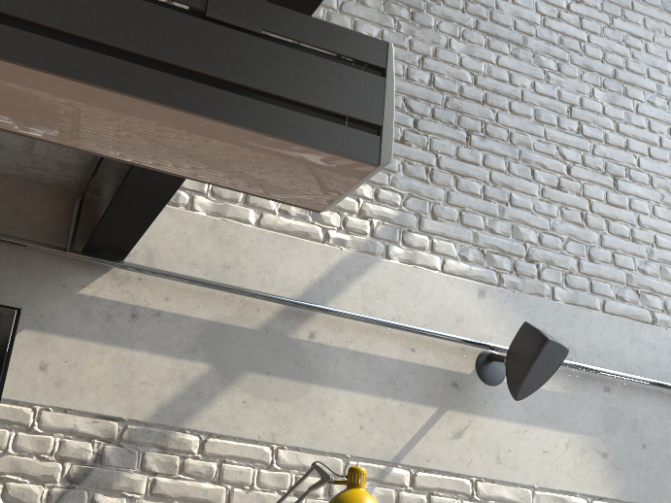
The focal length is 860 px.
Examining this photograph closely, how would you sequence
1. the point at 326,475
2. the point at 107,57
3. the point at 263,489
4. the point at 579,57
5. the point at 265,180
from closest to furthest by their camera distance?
the point at 107,57 < the point at 265,180 < the point at 326,475 < the point at 263,489 < the point at 579,57

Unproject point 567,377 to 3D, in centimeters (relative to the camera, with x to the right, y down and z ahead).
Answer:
(96, 52, 366)

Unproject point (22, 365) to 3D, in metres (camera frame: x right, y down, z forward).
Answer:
(-1.01, 0.37, 2.73)

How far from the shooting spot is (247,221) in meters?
3.23

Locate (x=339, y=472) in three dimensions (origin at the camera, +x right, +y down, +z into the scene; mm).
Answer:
(12, 788, 3102)

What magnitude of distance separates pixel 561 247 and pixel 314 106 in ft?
10.9

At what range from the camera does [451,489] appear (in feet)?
10.7

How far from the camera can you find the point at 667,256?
411 centimetres

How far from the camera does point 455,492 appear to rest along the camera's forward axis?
129 inches

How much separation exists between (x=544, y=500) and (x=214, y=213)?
170cm

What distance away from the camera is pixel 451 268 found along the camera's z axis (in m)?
3.57

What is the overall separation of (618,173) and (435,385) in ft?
4.92

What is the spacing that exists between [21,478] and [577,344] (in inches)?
90.5

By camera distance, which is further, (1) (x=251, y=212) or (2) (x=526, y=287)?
(2) (x=526, y=287)

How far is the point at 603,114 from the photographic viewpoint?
166 inches

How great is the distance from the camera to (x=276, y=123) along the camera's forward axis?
0.66m

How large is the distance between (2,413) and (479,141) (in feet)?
7.47

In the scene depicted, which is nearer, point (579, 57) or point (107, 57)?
point (107, 57)

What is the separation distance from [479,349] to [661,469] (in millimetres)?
970

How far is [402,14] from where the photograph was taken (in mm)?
3856

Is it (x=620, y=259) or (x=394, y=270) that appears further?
(x=620, y=259)

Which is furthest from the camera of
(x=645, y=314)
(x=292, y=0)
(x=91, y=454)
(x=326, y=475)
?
(x=645, y=314)

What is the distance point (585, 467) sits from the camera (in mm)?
3566
